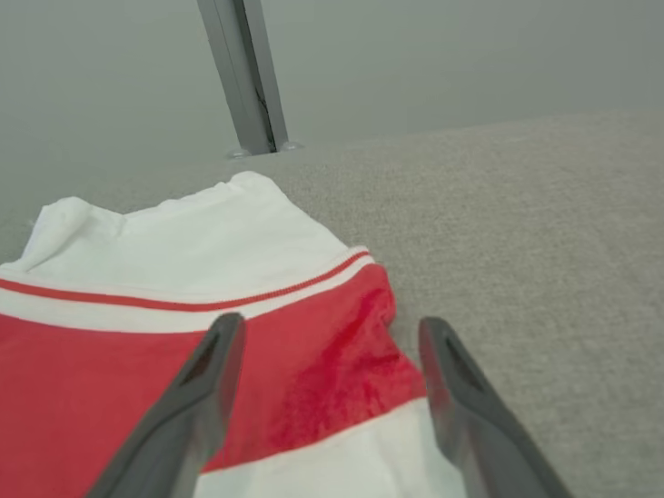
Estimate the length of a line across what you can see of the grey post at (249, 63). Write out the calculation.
Physical span ≈ 6.5 cm
Endpoints: (218, 71), (272, 58)
Span in the image = √((272 - 218)² + (71 - 58)²) = 56 px
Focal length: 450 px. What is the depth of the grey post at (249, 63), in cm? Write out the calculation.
Distance = focal length × physical span / span in the image = 450 × 6.5 / 56 = 52.2 cm
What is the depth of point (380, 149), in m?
0.269
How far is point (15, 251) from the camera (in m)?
0.226
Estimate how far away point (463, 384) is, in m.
0.086
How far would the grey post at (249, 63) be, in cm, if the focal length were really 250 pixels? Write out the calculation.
Distance = focal length × physical span / span in the image = 250 × 6.5 / 56 = 29.0 cm
